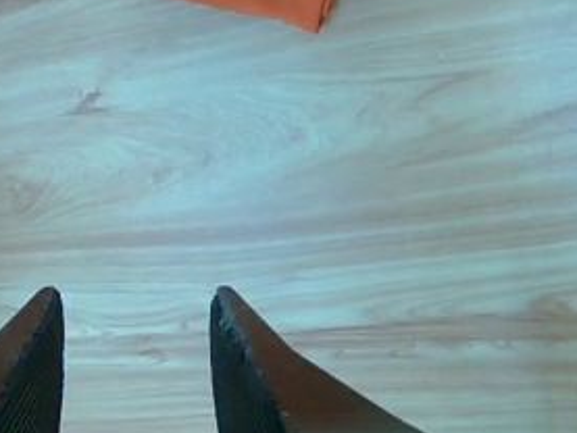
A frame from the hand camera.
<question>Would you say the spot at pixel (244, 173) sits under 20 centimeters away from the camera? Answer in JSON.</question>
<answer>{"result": false}</answer>
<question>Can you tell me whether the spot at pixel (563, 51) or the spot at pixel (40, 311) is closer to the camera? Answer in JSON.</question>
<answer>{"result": "spot at pixel (40, 311)"}</answer>
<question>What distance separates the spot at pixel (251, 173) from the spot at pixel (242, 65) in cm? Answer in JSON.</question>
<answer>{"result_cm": 5.4}</answer>
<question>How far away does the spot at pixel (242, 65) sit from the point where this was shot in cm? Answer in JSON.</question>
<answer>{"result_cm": 39.3}</answer>
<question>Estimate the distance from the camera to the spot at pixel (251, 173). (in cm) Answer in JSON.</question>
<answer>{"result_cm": 40.9}</answer>
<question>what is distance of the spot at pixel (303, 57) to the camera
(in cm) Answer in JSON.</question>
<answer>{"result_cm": 38.6}</answer>
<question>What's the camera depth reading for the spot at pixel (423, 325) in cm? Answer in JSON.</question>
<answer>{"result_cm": 41.6}</answer>
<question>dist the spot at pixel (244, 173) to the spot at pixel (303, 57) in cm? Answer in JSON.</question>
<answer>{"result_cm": 6.5}</answer>
